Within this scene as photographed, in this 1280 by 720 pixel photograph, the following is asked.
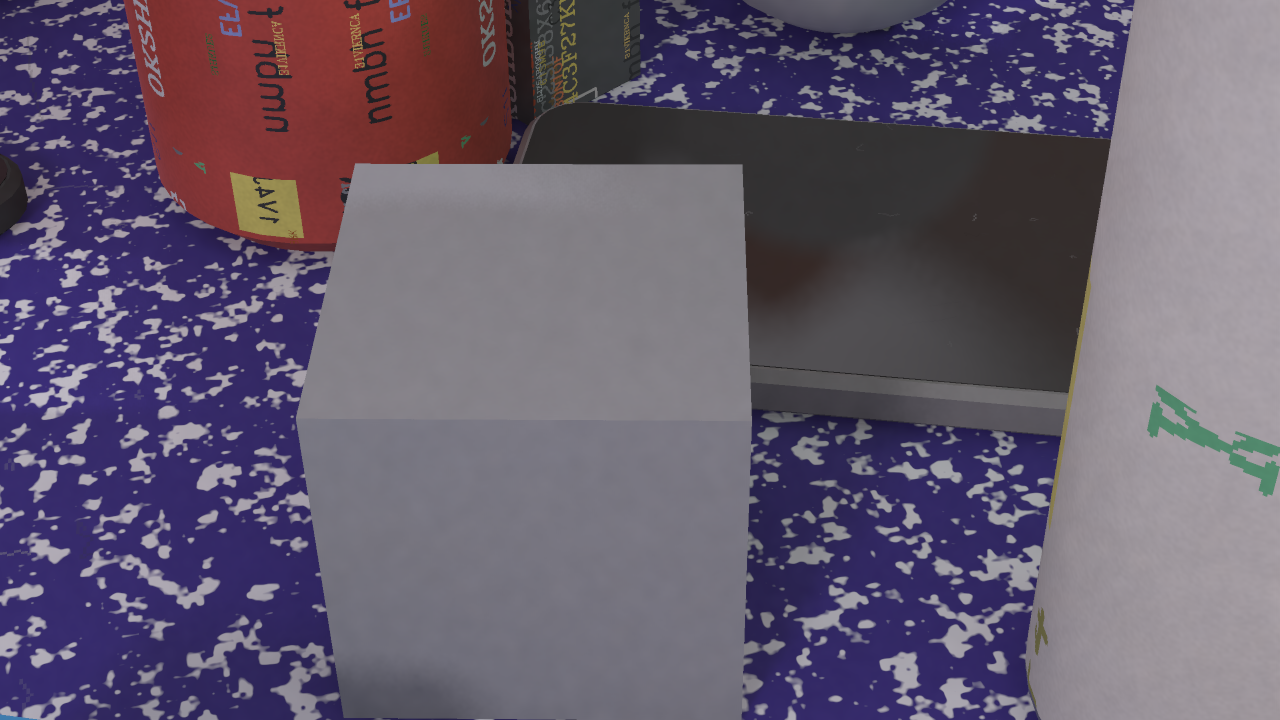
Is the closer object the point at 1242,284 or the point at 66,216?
the point at 1242,284

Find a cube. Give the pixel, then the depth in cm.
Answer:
(534, 442), 21.9 cm

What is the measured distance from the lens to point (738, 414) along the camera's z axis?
0.714 ft

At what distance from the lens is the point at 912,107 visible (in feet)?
1.18

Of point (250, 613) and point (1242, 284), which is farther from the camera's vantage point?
point (250, 613)

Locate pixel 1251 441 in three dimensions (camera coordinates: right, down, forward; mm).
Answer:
(59, 8, 192)

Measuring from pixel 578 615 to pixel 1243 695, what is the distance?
77 mm

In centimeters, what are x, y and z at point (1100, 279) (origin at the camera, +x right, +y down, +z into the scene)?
(4.8, -0.8, 20.5)

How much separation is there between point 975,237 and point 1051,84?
64mm

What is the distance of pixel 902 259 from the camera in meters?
0.31

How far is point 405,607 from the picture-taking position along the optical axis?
23.7 cm

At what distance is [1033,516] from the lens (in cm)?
27.7

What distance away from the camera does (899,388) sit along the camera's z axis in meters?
0.29

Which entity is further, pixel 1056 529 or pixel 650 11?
pixel 650 11

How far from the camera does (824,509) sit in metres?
0.28

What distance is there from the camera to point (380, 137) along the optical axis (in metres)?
0.31

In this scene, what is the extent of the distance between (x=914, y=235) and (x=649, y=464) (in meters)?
0.11
